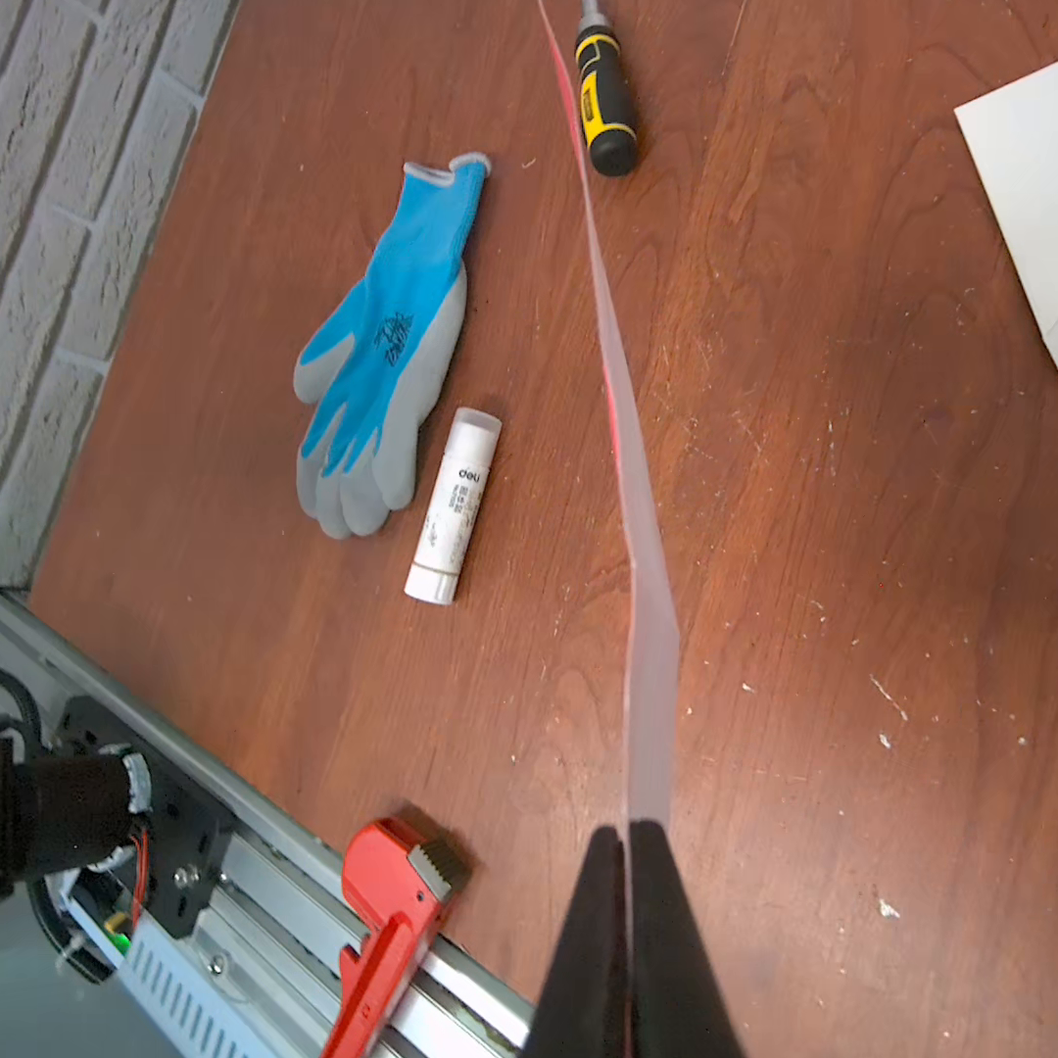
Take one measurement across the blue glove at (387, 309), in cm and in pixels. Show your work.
True size ≈ 22.6 cm
Edges: (325, 531), (428, 167)
Apparent size = sqrt((428 - 325)^2 + (531 - 167)^2) = 378 px
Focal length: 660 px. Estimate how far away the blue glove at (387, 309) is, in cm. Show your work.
Distance = focal length * true size / apparent size = 660 * 22.6 / 378 = 39.5 cm
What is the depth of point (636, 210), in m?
0.360
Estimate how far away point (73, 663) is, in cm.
50.7
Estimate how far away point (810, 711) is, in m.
0.270
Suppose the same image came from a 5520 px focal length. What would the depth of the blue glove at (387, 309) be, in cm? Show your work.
Distance = focal length * true size / apparent size = 5520 * 22.6 / 378 = 330.0 cm
